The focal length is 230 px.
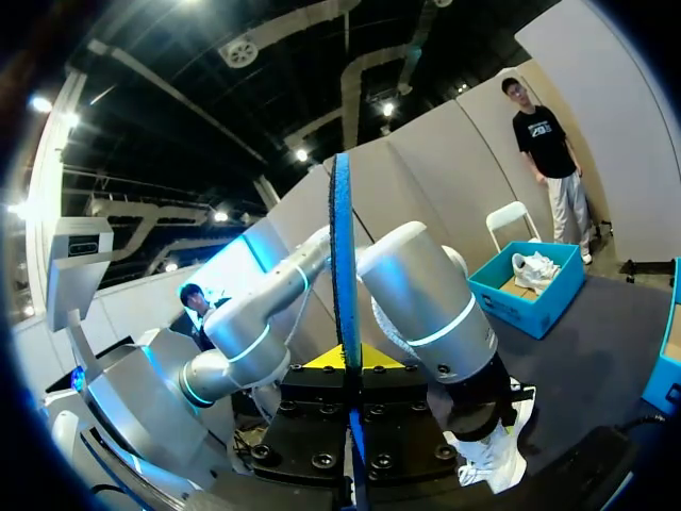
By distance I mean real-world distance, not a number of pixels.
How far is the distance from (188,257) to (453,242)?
6055mm

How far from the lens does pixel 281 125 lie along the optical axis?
4086 millimetres

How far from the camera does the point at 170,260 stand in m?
4.452

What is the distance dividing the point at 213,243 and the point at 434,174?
5.602m

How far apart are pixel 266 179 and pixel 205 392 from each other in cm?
594.1

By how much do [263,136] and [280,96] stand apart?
1.108 m

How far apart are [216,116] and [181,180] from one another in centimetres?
178.9

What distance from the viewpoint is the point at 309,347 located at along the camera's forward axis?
2115 millimetres

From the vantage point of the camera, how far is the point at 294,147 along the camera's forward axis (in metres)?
4.970

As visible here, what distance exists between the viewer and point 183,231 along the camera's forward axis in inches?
180.63

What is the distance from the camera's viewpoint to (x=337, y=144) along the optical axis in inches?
202.58

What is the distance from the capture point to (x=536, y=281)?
596 millimetres

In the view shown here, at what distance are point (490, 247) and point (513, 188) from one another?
2.058 feet

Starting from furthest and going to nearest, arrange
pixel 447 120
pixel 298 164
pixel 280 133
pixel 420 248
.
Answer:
pixel 298 164 → pixel 280 133 → pixel 447 120 → pixel 420 248

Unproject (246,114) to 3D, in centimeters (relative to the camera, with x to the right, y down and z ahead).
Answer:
(-210.3, -284.9, 326.2)

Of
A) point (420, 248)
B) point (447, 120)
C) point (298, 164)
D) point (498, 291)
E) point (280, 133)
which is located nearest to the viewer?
point (420, 248)

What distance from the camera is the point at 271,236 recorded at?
2056mm

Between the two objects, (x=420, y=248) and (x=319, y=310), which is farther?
(x=319, y=310)

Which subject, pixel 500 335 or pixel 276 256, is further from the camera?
pixel 276 256

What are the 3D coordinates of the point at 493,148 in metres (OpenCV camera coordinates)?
(1.277, -1.050, 1.592)

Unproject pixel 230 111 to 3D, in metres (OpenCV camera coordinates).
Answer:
(-2.304, -2.782, 2.962)

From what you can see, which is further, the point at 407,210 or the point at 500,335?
the point at 407,210

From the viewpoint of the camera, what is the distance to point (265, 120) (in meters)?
3.716
